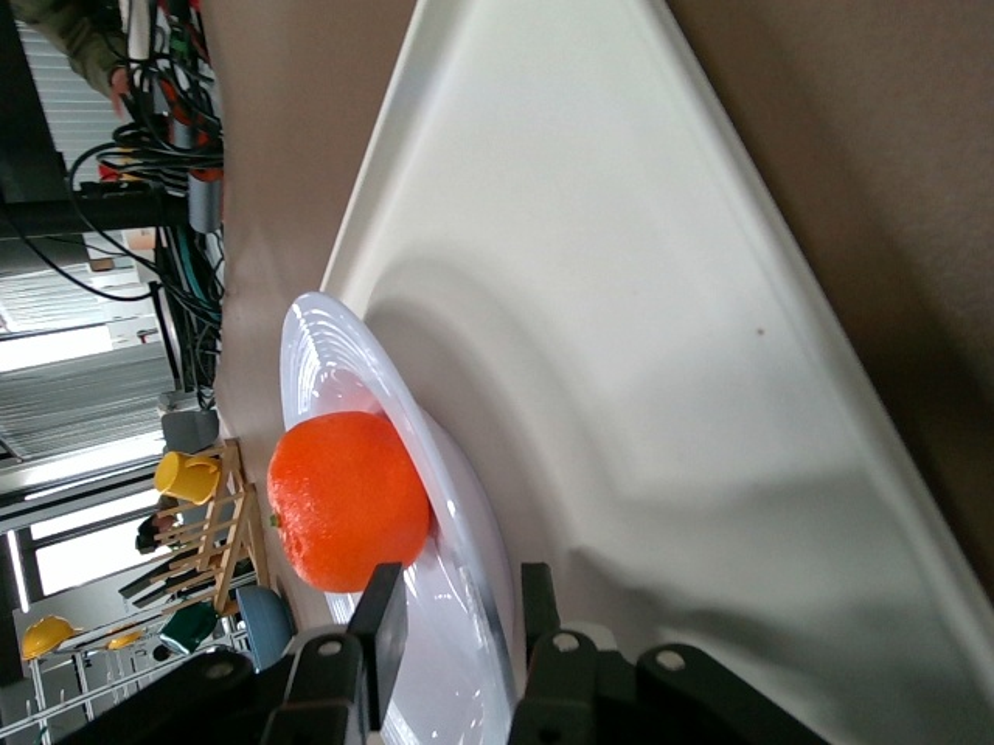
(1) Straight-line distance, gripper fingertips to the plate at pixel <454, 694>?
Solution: 10.6 cm
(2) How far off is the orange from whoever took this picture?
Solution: 22.4 cm
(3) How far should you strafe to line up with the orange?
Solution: left: 4.6 cm
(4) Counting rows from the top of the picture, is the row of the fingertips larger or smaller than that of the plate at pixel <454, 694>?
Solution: smaller
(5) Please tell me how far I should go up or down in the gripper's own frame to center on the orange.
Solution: up: 0.9 cm
